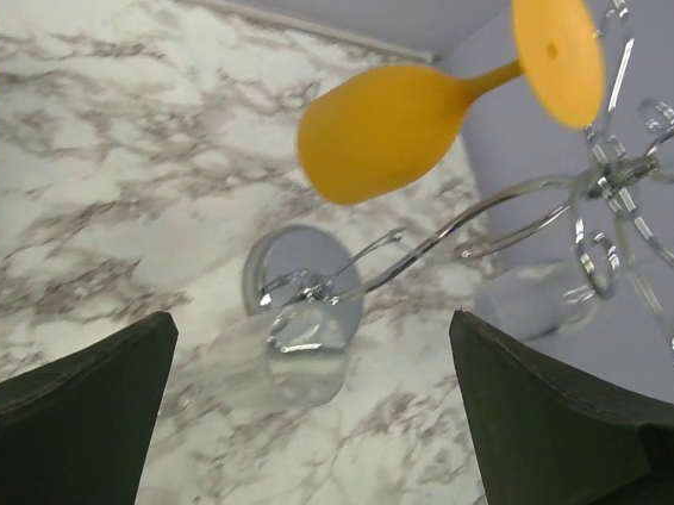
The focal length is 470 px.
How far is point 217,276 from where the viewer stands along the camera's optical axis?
0.449m

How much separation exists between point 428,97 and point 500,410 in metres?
0.200

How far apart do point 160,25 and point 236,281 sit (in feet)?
0.918

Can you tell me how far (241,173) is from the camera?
0.501 m

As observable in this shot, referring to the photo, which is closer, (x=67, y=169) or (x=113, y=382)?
(x=113, y=382)

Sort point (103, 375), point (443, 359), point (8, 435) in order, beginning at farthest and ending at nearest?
point (443, 359) > point (103, 375) > point (8, 435)

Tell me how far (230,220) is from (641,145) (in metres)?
0.583

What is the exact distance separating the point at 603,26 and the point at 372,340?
55.4 cm

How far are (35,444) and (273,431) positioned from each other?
389 millimetres

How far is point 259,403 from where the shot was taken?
0.800 ft

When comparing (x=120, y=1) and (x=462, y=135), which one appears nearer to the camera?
(x=120, y=1)

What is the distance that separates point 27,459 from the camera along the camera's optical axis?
0.251 feet

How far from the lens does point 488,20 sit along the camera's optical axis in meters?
0.792

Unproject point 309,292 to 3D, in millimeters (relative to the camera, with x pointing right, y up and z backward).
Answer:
(-29, -42, -486)

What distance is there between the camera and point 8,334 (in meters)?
0.330

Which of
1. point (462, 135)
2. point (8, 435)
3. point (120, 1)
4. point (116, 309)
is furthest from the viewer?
point (462, 135)

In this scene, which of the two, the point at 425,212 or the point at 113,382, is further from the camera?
the point at 425,212

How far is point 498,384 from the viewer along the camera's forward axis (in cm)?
10.8

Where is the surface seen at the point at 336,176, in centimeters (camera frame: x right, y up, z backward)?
(0.0, 4.9, -30.6)

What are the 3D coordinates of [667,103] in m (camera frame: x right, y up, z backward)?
(0.449, 0.203, -0.634)

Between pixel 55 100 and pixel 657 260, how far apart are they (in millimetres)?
760

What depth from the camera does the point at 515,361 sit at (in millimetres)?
99

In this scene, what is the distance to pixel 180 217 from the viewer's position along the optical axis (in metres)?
0.441
